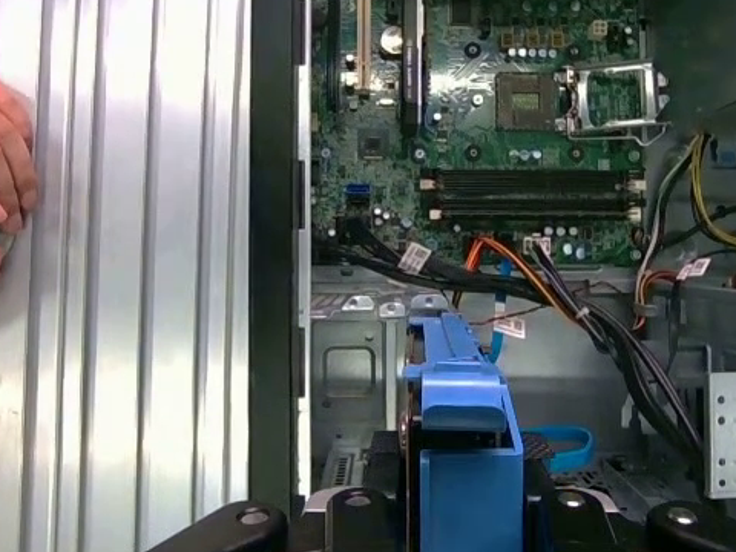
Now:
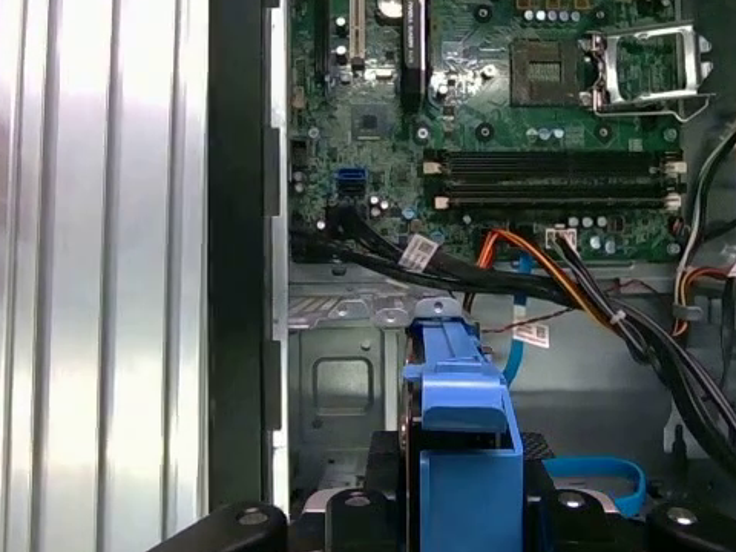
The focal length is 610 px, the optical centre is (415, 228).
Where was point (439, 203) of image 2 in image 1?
[433, 214]
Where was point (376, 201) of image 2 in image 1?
[379, 212]
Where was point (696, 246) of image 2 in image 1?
[655, 252]
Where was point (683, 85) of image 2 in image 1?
[644, 113]
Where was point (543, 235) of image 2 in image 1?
[522, 242]
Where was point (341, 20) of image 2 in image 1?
[350, 56]
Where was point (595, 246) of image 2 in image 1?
[568, 252]
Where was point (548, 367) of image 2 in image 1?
[523, 355]
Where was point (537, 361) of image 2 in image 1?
[514, 350]
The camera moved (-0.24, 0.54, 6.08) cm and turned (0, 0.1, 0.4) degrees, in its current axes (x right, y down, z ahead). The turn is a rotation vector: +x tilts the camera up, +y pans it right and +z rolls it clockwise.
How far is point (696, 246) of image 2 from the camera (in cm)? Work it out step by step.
Match in image 1: (655, 252)
Lens distortion: small
With the camera's turn undone = (655, 252) rotated by (0, -0.1, -0.4) degrees = (654, 250)
Shift in x = 654 - 696 = -42 px
Pixels from centre = 654 - 415 = 239 px
Depth = (focal length · move right - pixels from centre · move ahead) / shift = (610 · (-0.24) - 239 · 6.08) / (-42) = (-146.4 - 1453.12) / (-42) = -1599.52 / (-42) = 38.1 cm
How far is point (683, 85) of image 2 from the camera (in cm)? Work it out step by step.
Match in image 1: (644, 113)
Lens distortion: small
With the camera's turn undone = (644, 113) rotated by (0, -0.1, -0.4) degrees = (642, 111)
Shift in x = 642 - 683 = -41 px
Pixels from centre = 642 - 415 = 227 px
Depth = (focal length · move right - pixels from centre · move ahead) / shift = (610 · (-0.24) - 227 · 6.08) / (-41) = (-146.4 - 1380.16) / (-41) = -1526.56 / (-41) = 37.2 cm
